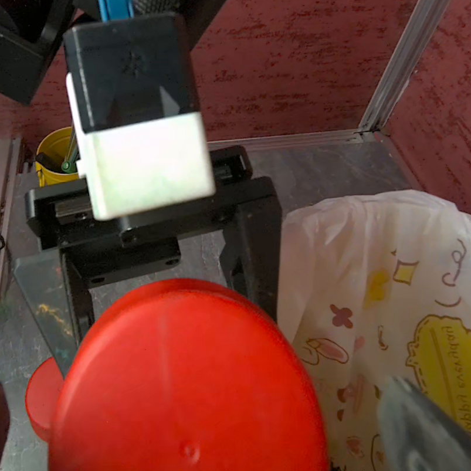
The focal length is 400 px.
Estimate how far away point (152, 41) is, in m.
0.096
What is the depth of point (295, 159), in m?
0.764
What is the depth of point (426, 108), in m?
0.726
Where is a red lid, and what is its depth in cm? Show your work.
Pixel: (186, 446)
Edges: (56, 411), (319, 411)
Span in pixels = 319 - 56 = 263 px
Real span ≈ 5.8 cm
Depth = focal length * real span / span in pixels = 400 * 5.8 / 263 = 8.8 cm
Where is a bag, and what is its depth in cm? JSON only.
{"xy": [405, 297], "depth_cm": 33.0}
